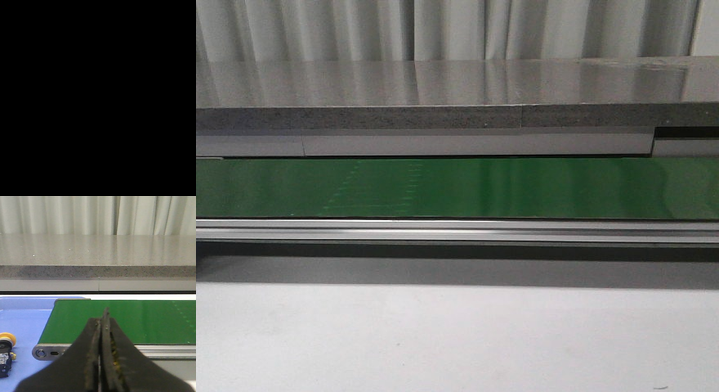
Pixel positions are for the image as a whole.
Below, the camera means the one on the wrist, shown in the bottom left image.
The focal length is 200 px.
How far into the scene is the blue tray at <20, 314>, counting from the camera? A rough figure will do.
Around 52 cm.

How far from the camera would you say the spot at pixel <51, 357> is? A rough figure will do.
Close to 31 cm.

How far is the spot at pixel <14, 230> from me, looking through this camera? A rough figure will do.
The spot at pixel <14, 230> sits about 113 cm away.

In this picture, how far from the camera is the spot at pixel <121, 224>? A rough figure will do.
Looks like 114 cm.

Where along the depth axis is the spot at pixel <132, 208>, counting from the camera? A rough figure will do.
Its depth is about 111 cm.

